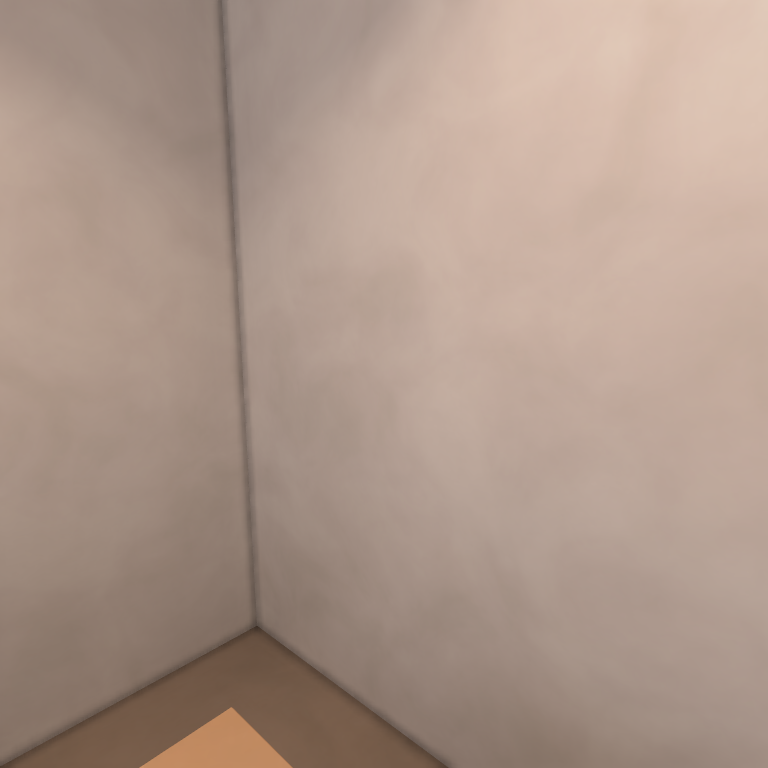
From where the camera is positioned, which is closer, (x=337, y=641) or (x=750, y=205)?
(x=750, y=205)

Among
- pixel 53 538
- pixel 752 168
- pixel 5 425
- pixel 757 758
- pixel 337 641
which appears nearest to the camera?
pixel 752 168

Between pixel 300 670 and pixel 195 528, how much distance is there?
2.090 feet

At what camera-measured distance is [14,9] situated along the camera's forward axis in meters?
1.300

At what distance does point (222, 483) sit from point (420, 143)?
1.358 m

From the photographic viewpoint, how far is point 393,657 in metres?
1.517

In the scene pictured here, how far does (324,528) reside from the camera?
65.81 inches

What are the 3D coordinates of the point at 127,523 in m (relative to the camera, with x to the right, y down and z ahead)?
(-0.840, 0.457, 1.636)

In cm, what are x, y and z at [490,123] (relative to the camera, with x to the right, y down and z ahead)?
(23.3, -56.9, 109.2)

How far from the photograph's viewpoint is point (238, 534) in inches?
76.89

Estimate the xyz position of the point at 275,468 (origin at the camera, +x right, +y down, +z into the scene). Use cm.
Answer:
(-39.7, 30.9, 182.7)

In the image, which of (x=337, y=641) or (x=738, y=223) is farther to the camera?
(x=337, y=641)

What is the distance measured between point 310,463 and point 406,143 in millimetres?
1016

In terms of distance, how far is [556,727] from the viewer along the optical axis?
3.820 feet

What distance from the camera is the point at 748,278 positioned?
81.9 centimetres

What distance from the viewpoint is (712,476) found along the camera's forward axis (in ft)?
2.914

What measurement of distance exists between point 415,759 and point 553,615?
2.307 feet

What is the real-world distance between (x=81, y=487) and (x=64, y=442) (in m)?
0.151

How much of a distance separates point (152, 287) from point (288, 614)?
4.181ft

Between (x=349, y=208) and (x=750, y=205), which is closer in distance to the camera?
(x=750, y=205)

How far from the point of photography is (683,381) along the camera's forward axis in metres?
0.901

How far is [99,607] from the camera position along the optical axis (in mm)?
1597

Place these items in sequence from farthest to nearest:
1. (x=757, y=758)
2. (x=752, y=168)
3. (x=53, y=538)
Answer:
(x=53, y=538), (x=757, y=758), (x=752, y=168)
